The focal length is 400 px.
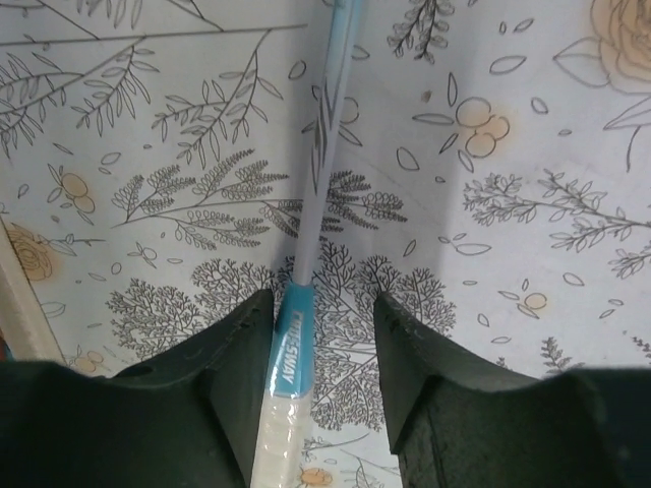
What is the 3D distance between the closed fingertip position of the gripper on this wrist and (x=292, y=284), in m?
0.01

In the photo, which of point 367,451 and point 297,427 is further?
point 367,451

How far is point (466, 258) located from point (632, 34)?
0.244 ft

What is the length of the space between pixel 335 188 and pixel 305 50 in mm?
42

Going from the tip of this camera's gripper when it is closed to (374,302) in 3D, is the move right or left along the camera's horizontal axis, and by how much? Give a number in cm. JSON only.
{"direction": "right", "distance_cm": 1.9}

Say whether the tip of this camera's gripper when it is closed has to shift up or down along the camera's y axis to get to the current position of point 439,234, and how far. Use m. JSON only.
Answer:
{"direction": "up", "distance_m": 0.024}

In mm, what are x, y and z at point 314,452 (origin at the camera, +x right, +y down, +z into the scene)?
(-7, 110, 211)

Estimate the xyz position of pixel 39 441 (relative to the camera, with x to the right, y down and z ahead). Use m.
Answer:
(-0.024, 0.016, 0.033)

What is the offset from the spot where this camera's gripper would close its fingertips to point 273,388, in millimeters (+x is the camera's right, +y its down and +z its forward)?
(-19, 35, 4)

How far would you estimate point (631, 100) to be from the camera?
105mm

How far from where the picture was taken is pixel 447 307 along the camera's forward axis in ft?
0.49

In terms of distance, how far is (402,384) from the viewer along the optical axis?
0.09m

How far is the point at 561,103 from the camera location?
10.8 cm

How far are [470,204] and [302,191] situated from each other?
5.5 centimetres

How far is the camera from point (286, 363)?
14.7 centimetres

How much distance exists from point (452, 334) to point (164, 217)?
0.392 ft

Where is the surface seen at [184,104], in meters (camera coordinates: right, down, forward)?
(-0.045, -0.046, 0.125)

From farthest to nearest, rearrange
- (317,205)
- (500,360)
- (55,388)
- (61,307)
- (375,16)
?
(61,307), (500,360), (317,205), (375,16), (55,388)

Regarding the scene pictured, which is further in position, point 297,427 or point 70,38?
point 297,427

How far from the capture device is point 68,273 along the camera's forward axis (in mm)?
173

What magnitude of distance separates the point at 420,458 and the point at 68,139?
149mm

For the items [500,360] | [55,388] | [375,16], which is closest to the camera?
[55,388]

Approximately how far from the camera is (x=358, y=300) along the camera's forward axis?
6.05 inches

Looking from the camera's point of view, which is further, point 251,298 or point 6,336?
point 6,336

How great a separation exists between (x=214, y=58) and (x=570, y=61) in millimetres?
98

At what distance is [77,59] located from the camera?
123 mm

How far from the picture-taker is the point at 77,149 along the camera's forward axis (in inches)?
5.52
